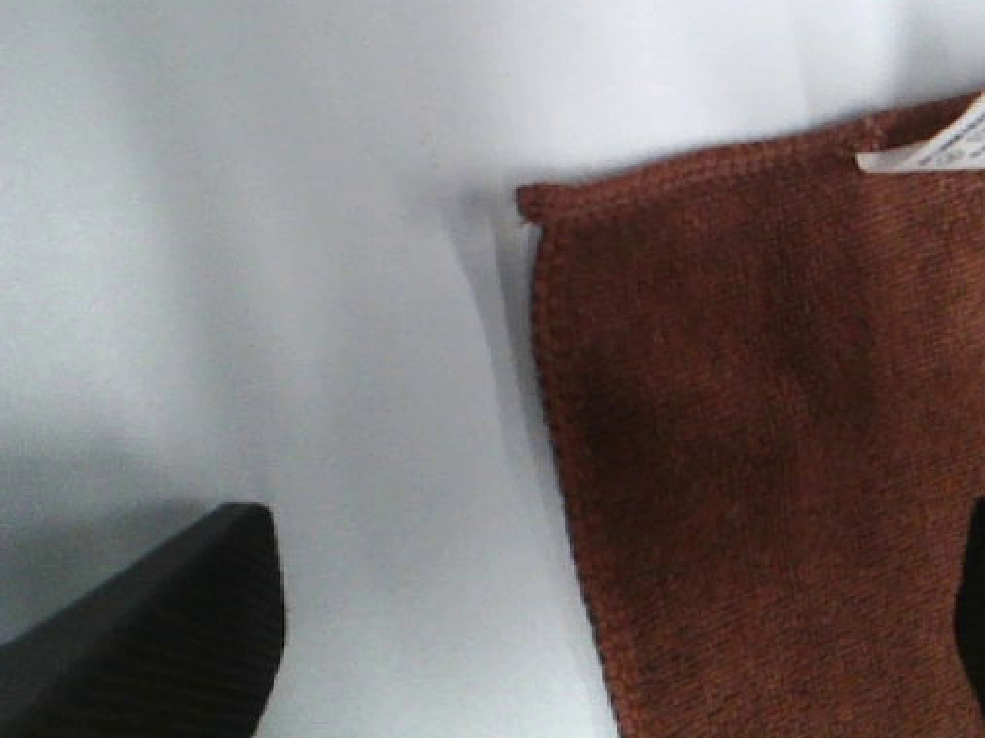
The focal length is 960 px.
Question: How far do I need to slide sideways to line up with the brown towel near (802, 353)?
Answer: Right: 32 millimeters.

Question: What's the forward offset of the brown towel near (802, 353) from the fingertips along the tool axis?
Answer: 47 millimeters.

